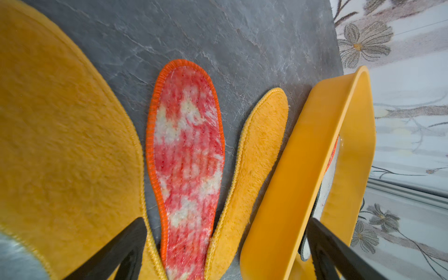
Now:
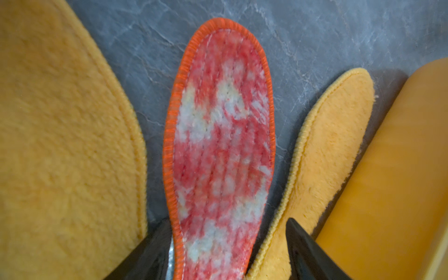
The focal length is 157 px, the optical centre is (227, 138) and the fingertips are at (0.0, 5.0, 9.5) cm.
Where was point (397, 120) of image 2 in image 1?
[304, 121]
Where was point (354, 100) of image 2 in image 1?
[275, 109]
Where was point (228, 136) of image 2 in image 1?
[191, 137]
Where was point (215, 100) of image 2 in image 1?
[180, 114]
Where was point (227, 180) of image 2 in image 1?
[193, 167]
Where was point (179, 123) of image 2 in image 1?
[156, 132]
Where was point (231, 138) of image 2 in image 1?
[193, 138]
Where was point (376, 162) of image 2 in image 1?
[293, 150]
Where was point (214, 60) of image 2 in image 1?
[176, 88]
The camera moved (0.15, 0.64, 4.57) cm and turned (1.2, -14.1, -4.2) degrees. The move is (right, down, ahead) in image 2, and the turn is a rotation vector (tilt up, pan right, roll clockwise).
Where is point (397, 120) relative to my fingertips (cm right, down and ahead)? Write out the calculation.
In image 1: (304, 121)
Lens distortion: small
With the camera's turn undone = (304, 121) rotated by (-1.2, 14.1, 4.2) degrees = (361, 130)
Disparity in x = 361 - 397 = -36 px
Pixels from centre = 361 - 227 = 134 px
Depth = (focal length * move right - pixels from centre * move ahead) / disparity = (157 * 0.15 - 134 * 4.57) / (-36) = (23.55 - 612.38) / (-36) = -588.83 / (-36) = 16.4 cm
Right of the camera ~ 17.7 cm
Down from the camera ~ -1.7 cm
From the fingertips = (right, down, depth) - fingertips = (17.7, -1.7, 16.4) - (0.0, 5.0, 9.5) = (17.7, -6.7, 6.9) cm
Would the fingertips close on that exact spot? no
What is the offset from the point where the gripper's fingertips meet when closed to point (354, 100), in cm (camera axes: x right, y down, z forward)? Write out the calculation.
In image 1: (275, 109)
Lens distortion: small
With the camera's turn undone = (275, 109) rotated by (-1.2, 14.1, 4.2) degrees = (324, 115)
Disparity in x = 324 - 354 = -30 px
Pixels from centre = 324 - 227 = 97 px
Depth = (focal length * move right - pixels from centre * move ahead) / disparity = (157 * 0.15 - 97 * 4.57) / (-30) = (23.55 - 443.29) / (-30) = -419.74 / (-30) = 14.0 cm
Right of the camera ~ 11.3 cm
Down from the camera ~ -3.2 cm
From the fingertips = (right, down, depth) - fingertips = (11.3, -3.2, 14.0) - (0.0, 5.0, 9.5) = (11.3, -8.2, 4.5) cm
Would the fingertips close on that exact spot? no
